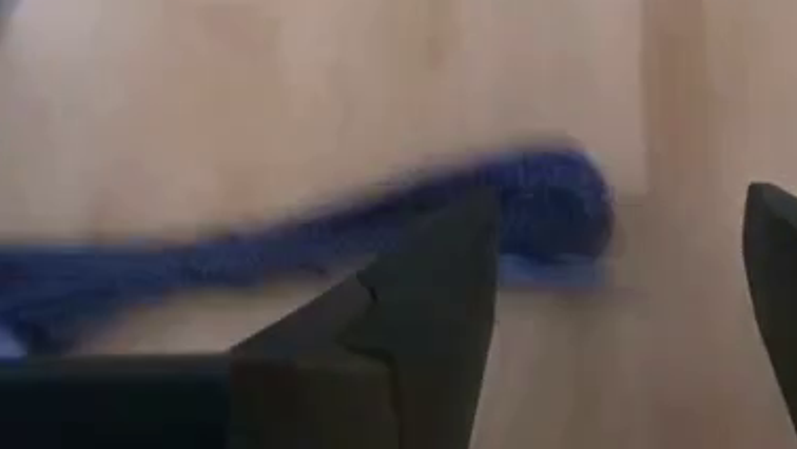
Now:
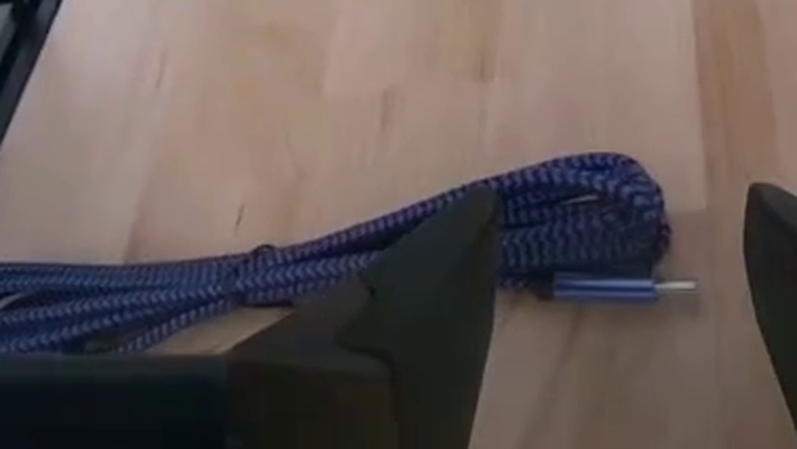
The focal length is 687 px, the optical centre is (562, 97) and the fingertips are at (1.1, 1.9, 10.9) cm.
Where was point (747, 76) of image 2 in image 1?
[689, 71]
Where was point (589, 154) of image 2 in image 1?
[553, 150]
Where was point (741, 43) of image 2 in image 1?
[684, 39]
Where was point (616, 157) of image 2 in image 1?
[577, 151]
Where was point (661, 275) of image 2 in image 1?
[605, 256]
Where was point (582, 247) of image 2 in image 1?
[540, 235]
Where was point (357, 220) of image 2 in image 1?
[316, 204]
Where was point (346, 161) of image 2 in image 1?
[304, 149]
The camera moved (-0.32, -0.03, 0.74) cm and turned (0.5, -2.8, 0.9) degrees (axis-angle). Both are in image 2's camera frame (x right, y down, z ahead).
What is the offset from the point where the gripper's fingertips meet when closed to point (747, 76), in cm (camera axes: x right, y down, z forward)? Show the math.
Match in image 1: (689, 71)
Lens distortion: small
Without the rotation = (689, 71) rotated by (-0.5, 2.8, -0.9) degrees = (724, 74)
Parallax in x = 724 − 747 = -23 px
Pixels from centre = 724 − 562 = 162 px
Depth = (focal length × move right − pixels from centre × move ahead) / parallax = (687 × (-0.32) − 162 × 0.74) / (-23) = (-219.84 − 119.88) / (-23) = -339.72 / (-23) = 14.8 cm
Right of the camera = (x − centre x) × depth / focal length = (747 − 562) × 14.8 / 687 = 4.0 cm
Down from the camera = (y − centre y) × depth / focal length = (76 − 97) × 14.8 / 687 = -0.5 cm
From the fingertips = (right, down, depth) − fingertips = (4.0, -0.5, 14.8) − (1.1, 1.9, 10.9) = (2.9, -2.4, 3.9) cm
Would the fingertips close on that exact spot? no
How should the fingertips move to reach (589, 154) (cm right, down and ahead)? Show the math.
Match in image 1: (553, 150)
Lens distortion: small
Without the rotation = (553, 150) rotated by (-0.5, 2.8, -0.9) degrees = (587, 156)
Parallax in x = 587 − 589 = -2 px, too small to triangulate
Depth by eye ≈ 13.4 cm
Right of the camera = (x − centre x) × depth / focal length = (589 − 562) × 13.4 / 687 = 0.5 cm
Down from the camera = (y − centre y) × depth / focal length = (154 − 97) × 13.4 / 687 = 1.1 cm
From the fingertips = (right, down, depth) − fingertips = (0.5, 1.1, 13.4) − (1.1, 1.9, 10.9) = (-0.6, -0.8, 2.5) cm
Would the fingertips close on that exact spot? no
